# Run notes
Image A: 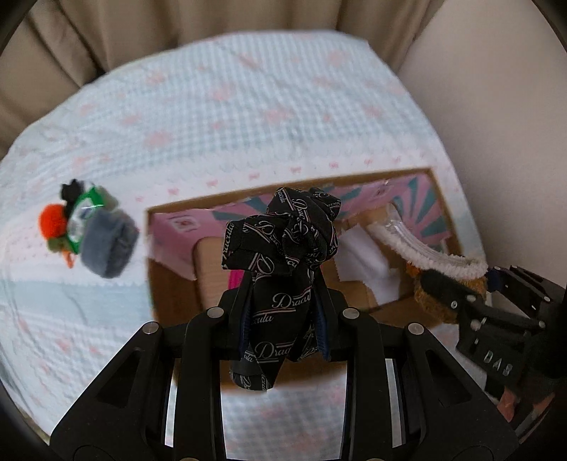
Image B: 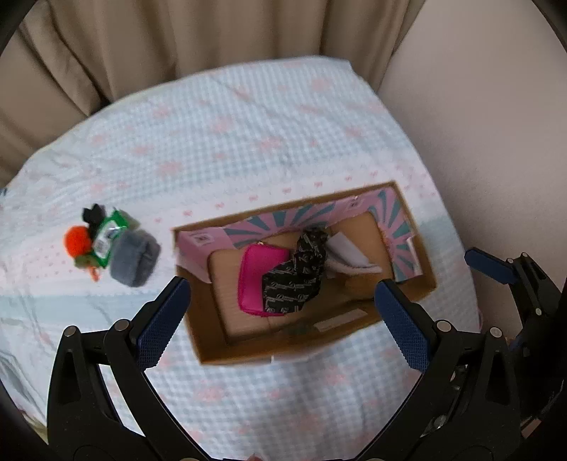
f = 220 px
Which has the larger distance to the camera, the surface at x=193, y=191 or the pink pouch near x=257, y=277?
the surface at x=193, y=191
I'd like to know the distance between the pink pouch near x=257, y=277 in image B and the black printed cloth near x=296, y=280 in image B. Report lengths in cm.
about 5.5 centimeters
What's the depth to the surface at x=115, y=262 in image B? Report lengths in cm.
about 26.8 centimeters
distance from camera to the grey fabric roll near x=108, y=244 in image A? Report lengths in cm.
about 21.3 centimeters
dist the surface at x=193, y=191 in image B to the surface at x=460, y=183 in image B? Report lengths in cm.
about 66.3 centimeters
